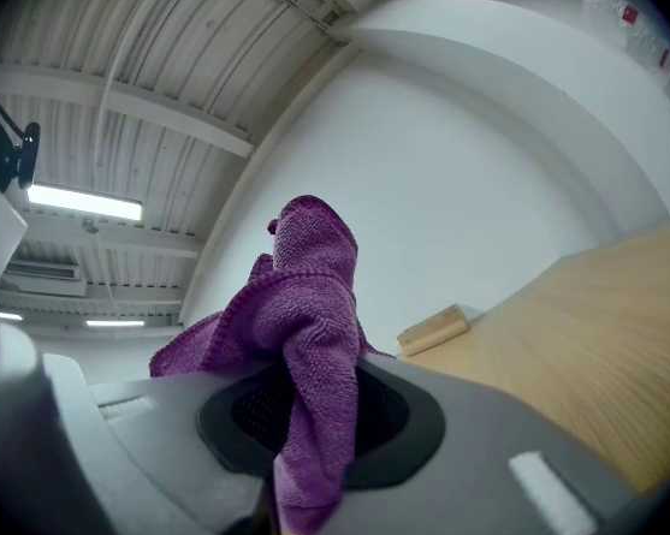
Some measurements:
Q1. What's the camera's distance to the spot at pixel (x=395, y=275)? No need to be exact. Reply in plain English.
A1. The distance between the lens and the spot at pixel (x=395, y=275) is 0.76 m.

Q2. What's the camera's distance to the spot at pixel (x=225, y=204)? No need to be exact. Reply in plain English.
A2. The distance between the lens and the spot at pixel (x=225, y=204) is 1.64 m.

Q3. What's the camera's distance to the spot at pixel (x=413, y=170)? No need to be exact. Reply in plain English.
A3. The distance between the lens and the spot at pixel (x=413, y=170) is 0.73 m.

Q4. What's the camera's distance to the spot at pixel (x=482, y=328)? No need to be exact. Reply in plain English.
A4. The distance between the lens and the spot at pixel (x=482, y=328) is 0.41 m.

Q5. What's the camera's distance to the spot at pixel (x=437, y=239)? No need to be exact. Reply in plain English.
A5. The distance between the lens and the spot at pixel (x=437, y=239) is 0.67 m.

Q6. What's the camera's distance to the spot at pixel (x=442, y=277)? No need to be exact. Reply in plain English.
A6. The distance between the lens and the spot at pixel (x=442, y=277) is 0.65 m.

